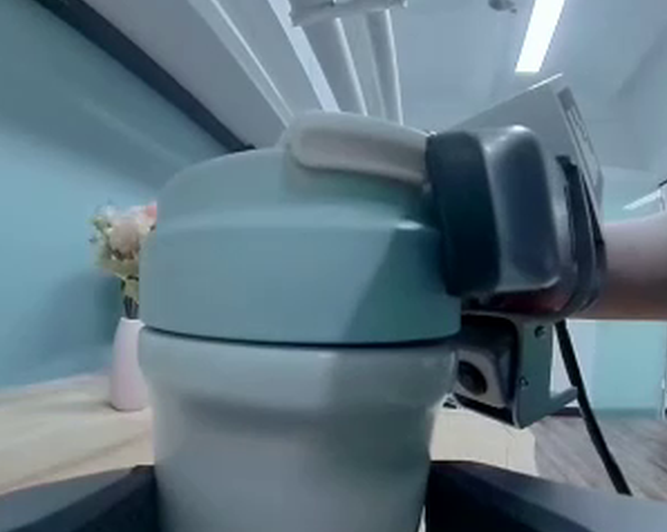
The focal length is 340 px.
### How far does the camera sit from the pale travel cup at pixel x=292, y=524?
0.053 m

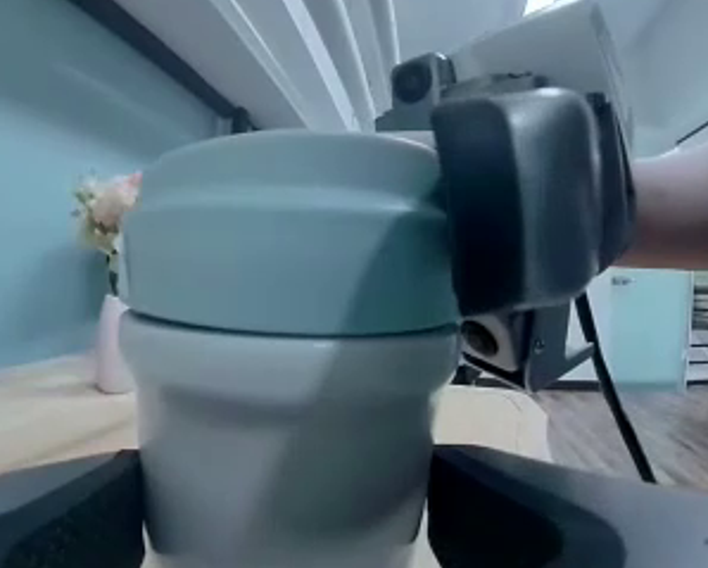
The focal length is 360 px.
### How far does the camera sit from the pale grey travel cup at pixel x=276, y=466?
0.059 m

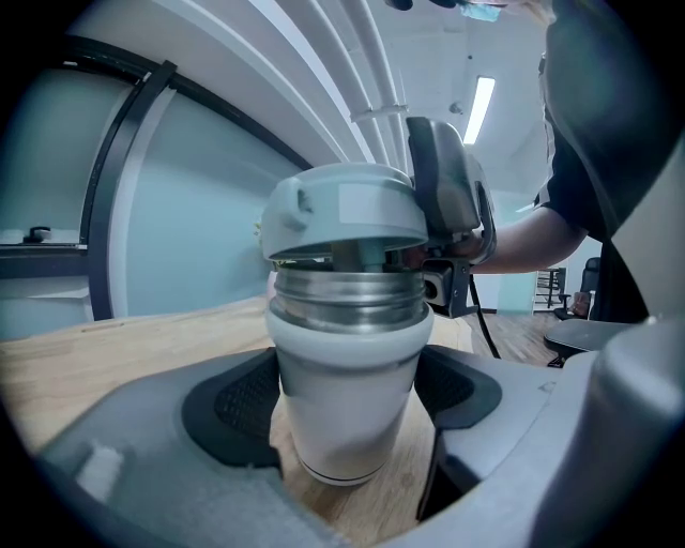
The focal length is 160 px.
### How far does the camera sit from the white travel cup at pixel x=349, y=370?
0.052 m

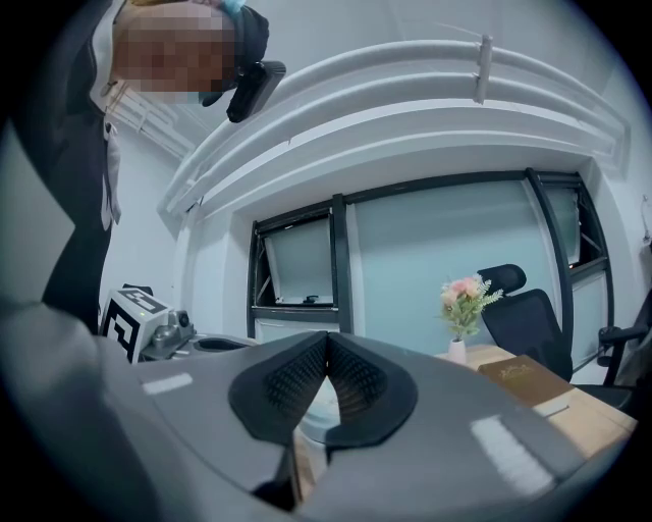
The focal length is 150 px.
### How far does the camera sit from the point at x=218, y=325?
1.041 m

